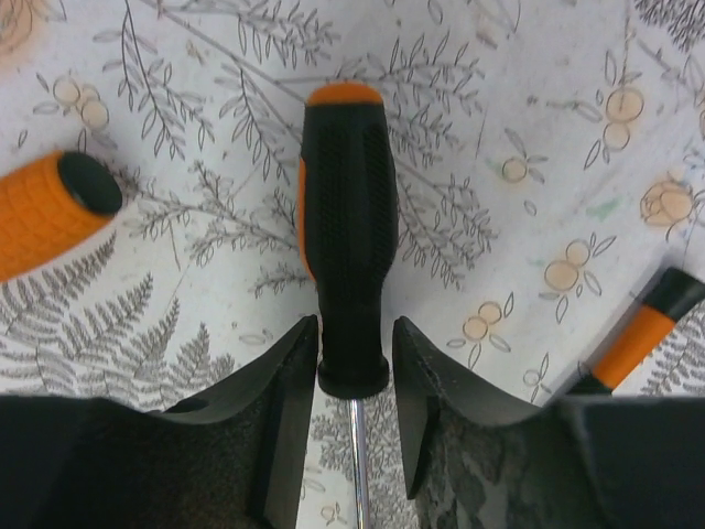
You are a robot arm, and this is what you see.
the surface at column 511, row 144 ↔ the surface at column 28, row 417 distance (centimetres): 15
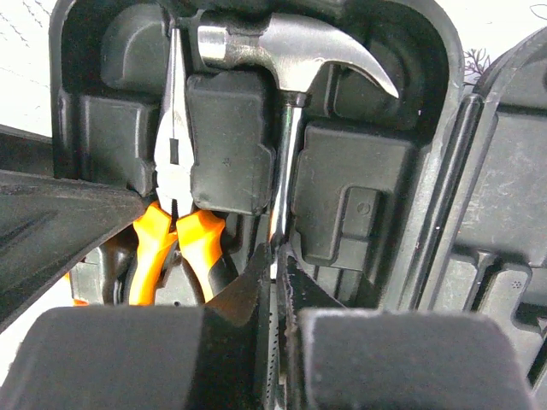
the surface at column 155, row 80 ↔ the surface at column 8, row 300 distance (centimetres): 9
